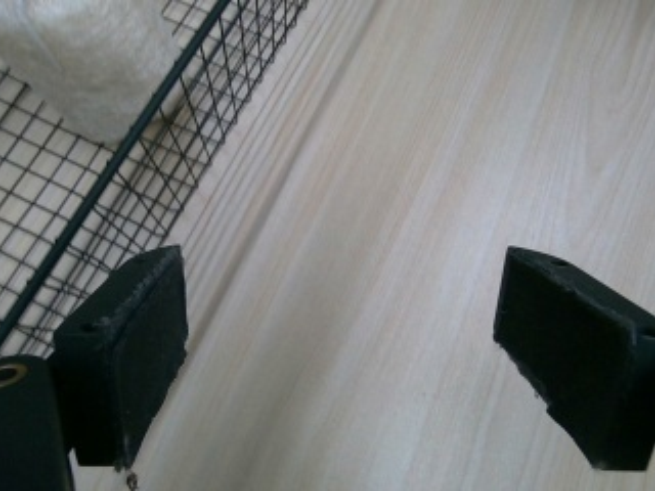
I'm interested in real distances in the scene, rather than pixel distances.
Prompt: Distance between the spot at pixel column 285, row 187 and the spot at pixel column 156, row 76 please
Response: Close to 7.4 cm.

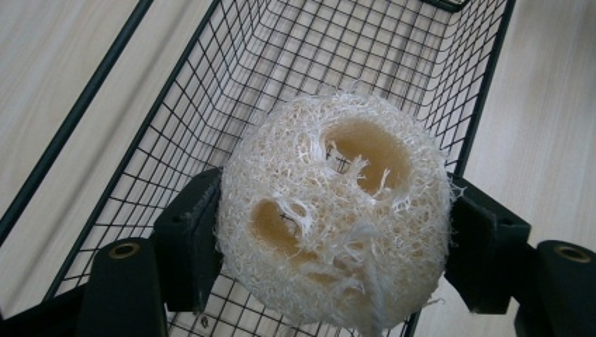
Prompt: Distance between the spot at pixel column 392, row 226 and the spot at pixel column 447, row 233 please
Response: Close to 1.7 cm.

